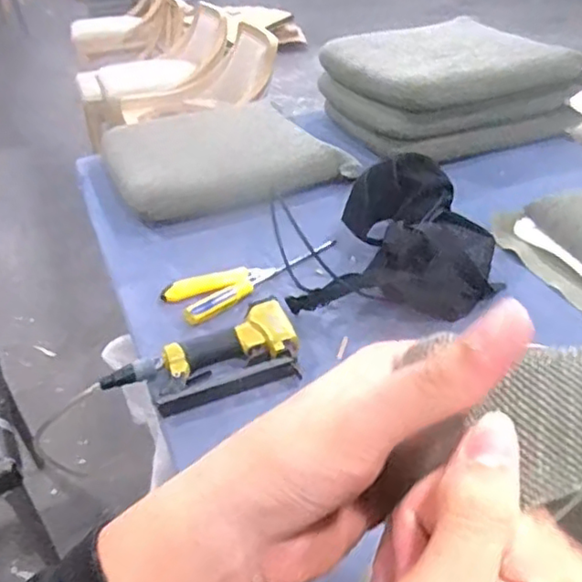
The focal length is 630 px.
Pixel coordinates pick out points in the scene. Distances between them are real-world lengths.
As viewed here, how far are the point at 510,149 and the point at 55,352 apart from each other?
1783mm

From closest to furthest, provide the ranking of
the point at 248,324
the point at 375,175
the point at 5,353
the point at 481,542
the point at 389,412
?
the point at 481,542
the point at 389,412
the point at 248,324
the point at 375,175
the point at 5,353

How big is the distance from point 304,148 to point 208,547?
1.097 metres

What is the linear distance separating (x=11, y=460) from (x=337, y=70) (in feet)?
3.585

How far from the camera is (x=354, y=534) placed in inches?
10.70

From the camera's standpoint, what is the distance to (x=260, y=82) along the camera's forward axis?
7.972ft

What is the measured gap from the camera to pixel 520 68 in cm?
128.8

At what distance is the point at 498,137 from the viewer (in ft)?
4.558

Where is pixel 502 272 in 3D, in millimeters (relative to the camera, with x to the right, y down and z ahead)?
(338, -29, 1010)

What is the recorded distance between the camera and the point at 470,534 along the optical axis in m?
0.189

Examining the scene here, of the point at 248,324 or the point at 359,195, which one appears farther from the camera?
the point at 359,195

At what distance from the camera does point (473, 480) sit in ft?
0.643

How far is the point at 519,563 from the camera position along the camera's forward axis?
0.189 m

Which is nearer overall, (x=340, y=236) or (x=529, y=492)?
(x=529, y=492)

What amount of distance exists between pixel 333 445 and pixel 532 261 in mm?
892

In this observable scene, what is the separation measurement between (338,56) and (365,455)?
1440 millimetres

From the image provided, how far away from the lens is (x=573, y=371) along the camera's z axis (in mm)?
220

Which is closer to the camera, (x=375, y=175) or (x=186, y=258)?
(x=375, y=175)

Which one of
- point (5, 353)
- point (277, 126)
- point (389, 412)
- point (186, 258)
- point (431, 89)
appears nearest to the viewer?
point (389, 412)

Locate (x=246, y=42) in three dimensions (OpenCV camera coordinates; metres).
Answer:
(-0.183, -1.015, 2.607)

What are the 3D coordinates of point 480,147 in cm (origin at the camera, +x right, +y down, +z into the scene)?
(41.3, -31.3, 138.1)

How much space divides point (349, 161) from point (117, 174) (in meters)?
0.499

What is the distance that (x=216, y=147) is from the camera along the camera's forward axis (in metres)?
1.348
